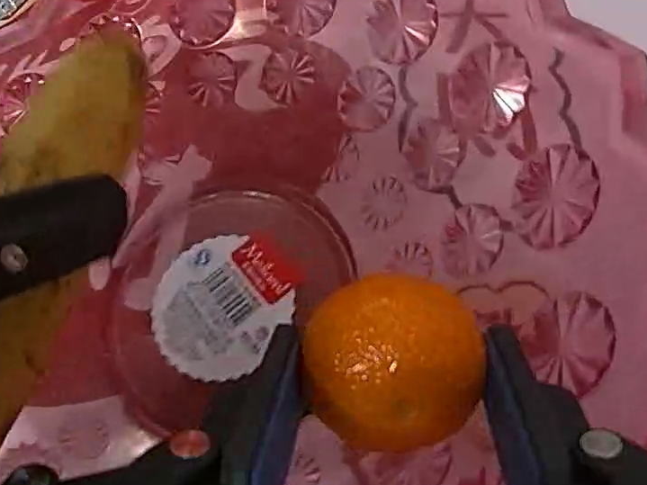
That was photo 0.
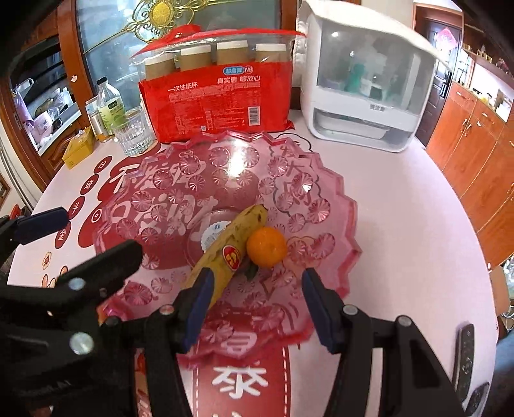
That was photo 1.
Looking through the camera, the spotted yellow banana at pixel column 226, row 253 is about 7.2 inches away.
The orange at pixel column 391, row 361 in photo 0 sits 4.0 inches from the camera.
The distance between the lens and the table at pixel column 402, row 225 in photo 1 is 9.5 inches.
